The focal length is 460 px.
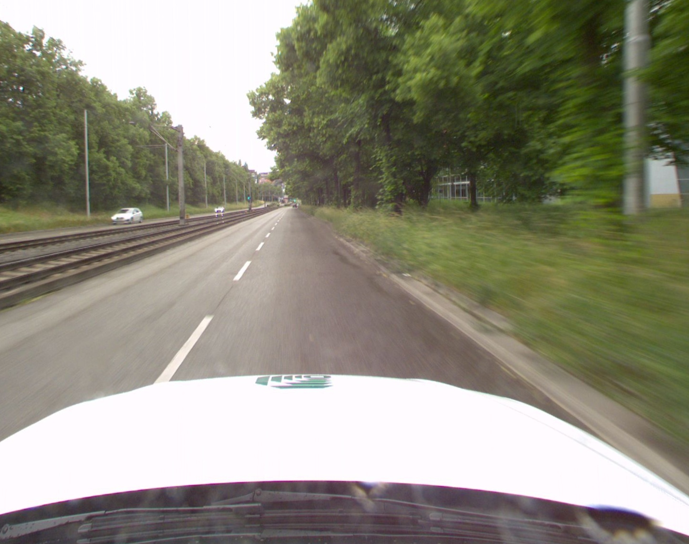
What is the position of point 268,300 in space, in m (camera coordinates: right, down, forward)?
(-1.23, 0.43, 7.36)

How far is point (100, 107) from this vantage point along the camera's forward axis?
142 ft

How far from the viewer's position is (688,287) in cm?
402

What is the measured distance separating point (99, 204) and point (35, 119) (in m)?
13.0

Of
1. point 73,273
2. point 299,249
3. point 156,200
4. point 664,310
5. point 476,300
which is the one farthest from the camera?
point 156,200

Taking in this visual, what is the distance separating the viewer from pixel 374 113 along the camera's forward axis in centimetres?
1481

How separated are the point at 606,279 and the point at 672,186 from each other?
3827 centimetres

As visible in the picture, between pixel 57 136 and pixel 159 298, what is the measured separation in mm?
36062

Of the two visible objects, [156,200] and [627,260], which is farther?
[156,200]

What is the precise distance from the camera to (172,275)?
973 centimetres

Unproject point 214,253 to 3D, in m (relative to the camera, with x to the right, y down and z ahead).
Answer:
(-4.05, -0.55, 13.92)

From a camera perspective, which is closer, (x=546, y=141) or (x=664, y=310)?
(x=664, y=310)

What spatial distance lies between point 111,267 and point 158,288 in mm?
3222

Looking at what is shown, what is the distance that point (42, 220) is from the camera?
3204cm

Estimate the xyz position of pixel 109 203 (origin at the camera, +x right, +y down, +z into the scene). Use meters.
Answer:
(-26.80, -7.56, 49.17)

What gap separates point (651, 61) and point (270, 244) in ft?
39.4

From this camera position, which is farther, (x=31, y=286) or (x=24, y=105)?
(x=24, y=105)

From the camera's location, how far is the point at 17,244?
17.5 metres

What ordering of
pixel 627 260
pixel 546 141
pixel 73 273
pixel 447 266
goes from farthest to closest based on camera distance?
pixel 546 141, pixel 73 273, pixel 447 266, pixel 627 260

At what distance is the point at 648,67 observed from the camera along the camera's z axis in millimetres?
9719

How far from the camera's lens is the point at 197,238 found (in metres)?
19.9

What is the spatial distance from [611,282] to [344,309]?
10.8 ft

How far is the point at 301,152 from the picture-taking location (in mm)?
33231
